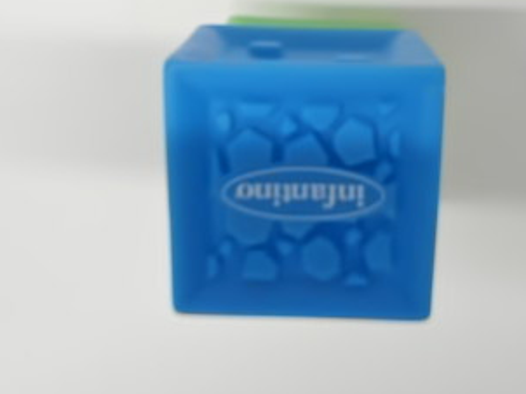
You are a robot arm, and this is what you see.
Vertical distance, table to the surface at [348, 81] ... 10.4 centimetres
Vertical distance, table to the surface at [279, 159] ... 10.4 centimetres
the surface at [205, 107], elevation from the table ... 10.5 centimetres
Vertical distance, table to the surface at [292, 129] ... 10.3 centimetres
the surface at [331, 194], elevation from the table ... 10.4 centimetres
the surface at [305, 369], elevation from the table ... 0.0 centimetres
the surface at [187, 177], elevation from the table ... 10.6 centimetres
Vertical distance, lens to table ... 26.9 centimetres
